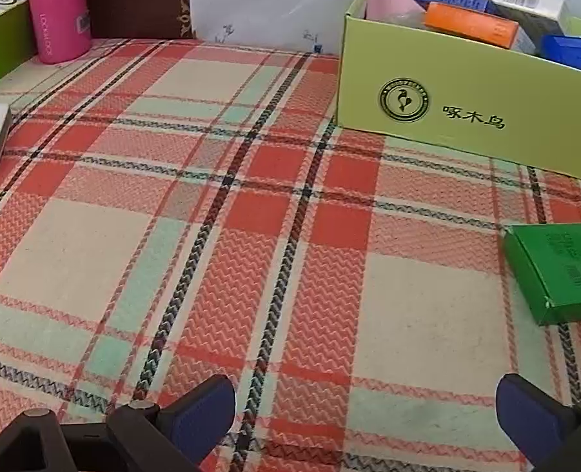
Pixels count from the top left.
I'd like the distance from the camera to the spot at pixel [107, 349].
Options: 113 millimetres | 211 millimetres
211 millimetres
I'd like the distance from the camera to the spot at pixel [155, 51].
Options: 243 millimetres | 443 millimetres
443 millimetres
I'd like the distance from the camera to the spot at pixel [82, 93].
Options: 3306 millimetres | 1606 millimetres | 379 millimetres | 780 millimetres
379 millimetres
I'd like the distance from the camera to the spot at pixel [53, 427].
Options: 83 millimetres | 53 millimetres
83 millimetres
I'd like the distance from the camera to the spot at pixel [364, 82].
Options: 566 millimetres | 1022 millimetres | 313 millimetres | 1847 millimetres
313 millimetres
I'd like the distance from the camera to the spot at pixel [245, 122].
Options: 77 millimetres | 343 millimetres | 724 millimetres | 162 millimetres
343 millimetres
